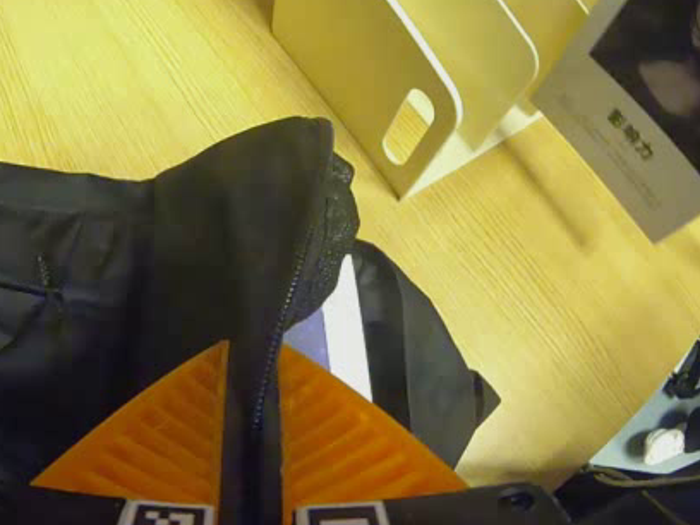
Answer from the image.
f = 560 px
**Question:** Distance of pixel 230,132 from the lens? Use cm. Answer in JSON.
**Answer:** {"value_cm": 41.2}

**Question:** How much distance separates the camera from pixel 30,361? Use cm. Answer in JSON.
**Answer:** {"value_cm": 29.7}

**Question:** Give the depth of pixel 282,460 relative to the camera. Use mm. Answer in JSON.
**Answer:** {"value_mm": 102}

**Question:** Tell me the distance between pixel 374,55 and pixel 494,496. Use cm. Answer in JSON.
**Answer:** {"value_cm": 33.0}

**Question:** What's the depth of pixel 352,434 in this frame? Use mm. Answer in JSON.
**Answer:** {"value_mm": 111}

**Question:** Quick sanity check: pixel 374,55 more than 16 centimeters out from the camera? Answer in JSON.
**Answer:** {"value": true}

